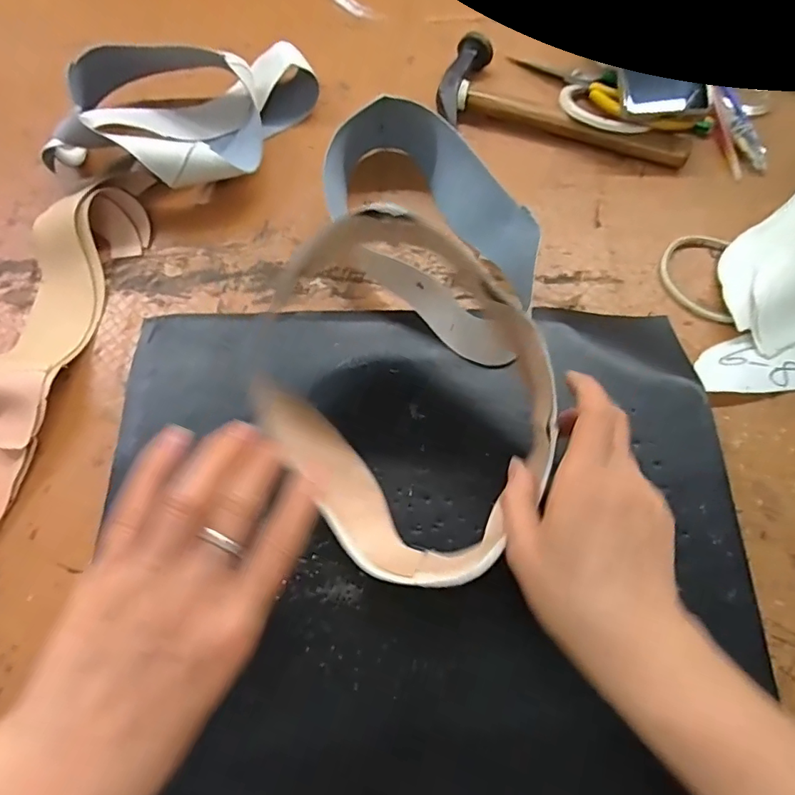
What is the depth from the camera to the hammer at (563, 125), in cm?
49.5
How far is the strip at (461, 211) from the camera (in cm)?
42.5
